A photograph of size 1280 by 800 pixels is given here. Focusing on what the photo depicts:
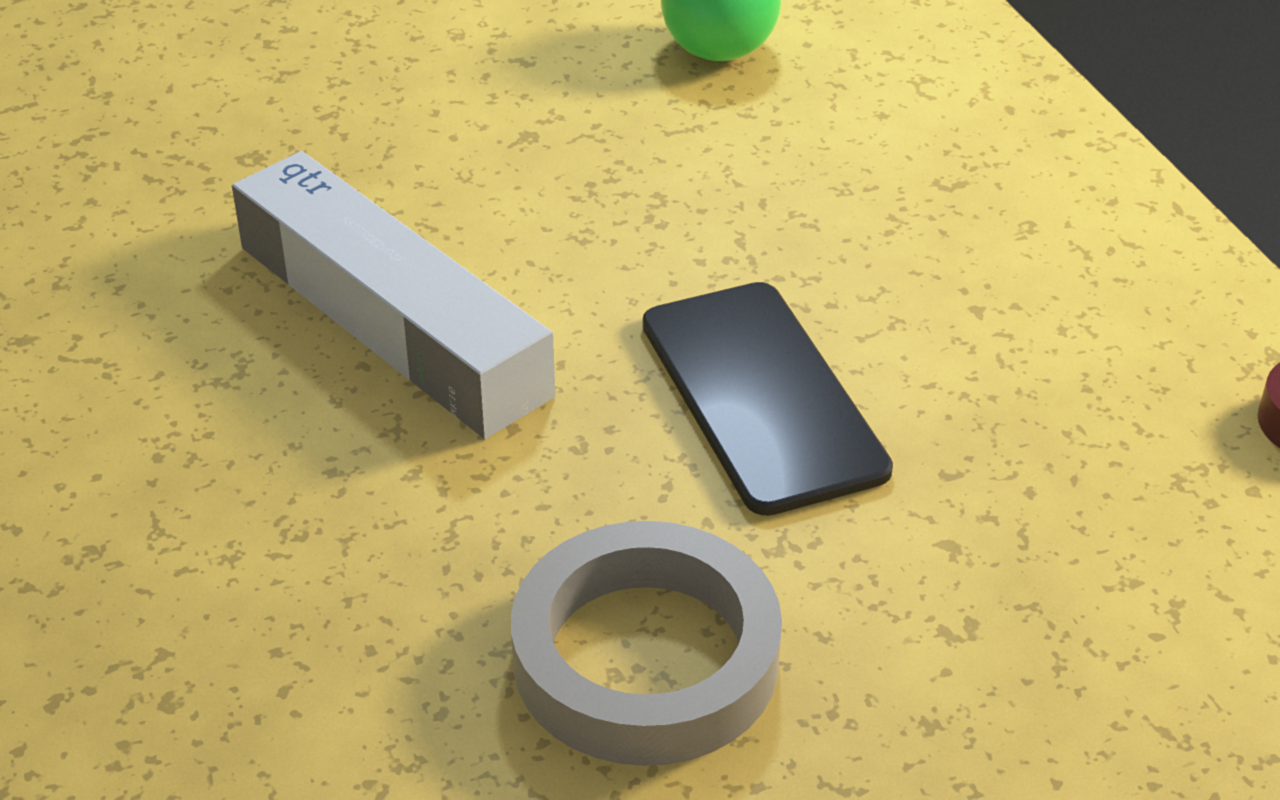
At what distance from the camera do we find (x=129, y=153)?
105.2 centimetres

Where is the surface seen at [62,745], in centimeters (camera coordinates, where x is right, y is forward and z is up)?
(-22.0, 76.6, -13.2)

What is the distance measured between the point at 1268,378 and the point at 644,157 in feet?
1.114

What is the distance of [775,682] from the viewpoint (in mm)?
785

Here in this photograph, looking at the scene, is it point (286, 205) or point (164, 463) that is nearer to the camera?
point (164, 463)

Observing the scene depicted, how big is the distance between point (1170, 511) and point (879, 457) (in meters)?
0.126

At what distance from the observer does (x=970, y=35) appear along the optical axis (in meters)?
1.138

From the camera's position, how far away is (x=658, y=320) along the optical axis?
0.939 metres

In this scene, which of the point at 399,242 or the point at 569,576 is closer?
the point at 569,576

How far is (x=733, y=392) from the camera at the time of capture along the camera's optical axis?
0.902 metres

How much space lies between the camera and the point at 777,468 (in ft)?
2.842

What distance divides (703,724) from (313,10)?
575mm

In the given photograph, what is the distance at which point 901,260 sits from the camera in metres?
0.986

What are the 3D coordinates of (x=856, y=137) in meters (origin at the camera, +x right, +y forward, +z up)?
(0.115, 1.064, 0.139)

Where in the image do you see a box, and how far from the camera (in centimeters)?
(397, 293), 90.4 centimeters

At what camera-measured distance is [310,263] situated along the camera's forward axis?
0.940 metres

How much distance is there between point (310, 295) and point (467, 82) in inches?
7.91

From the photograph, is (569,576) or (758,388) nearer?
(569,576)
